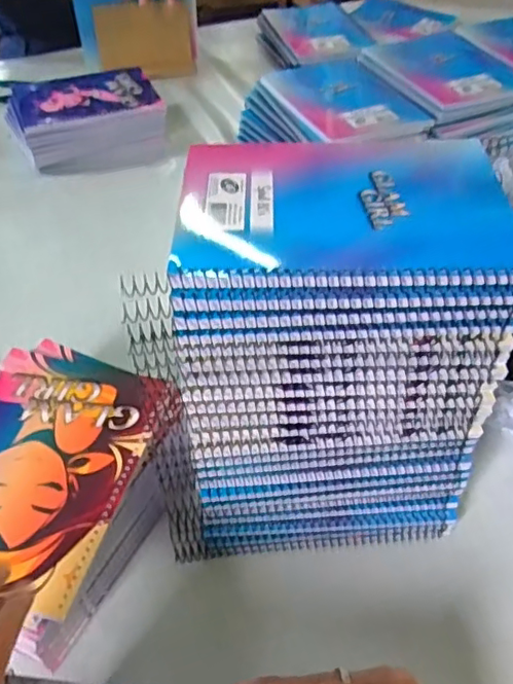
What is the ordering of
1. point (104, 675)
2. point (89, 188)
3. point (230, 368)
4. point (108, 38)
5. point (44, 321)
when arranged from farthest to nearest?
point (108, 38), point (89, 188), point (44, 321), point (104, 675), point (230, 368)

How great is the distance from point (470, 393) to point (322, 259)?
0.13 meters

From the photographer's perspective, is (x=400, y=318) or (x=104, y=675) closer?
(x=400, y=318)

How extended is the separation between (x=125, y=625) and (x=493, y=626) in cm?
27.4

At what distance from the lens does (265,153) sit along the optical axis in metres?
0.41

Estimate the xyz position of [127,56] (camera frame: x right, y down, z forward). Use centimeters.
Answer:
(-21.8, -48.5, 107.3)

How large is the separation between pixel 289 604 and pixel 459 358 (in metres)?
0.24

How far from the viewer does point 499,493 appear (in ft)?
1.63

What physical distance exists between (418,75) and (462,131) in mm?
98

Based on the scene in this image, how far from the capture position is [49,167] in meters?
0.88

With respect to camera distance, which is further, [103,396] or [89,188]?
[89,188]

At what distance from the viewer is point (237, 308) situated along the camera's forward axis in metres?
0.33

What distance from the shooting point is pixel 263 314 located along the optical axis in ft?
1.10

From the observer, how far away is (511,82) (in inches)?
32.00

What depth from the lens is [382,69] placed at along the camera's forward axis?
843 millimetres

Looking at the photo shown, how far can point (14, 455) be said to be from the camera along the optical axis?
44.1cm

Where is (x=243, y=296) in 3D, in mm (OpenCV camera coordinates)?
(-7, -24, 328)

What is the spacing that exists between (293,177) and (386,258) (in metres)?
0.10

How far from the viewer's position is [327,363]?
1.179 ft

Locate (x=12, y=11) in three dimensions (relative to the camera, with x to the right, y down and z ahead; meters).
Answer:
(-0.464, -0.626, 1.210)

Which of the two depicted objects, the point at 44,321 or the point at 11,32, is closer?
the point at 44,321

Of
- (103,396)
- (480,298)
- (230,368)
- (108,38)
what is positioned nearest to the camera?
(480,298)

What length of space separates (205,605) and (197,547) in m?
0.04
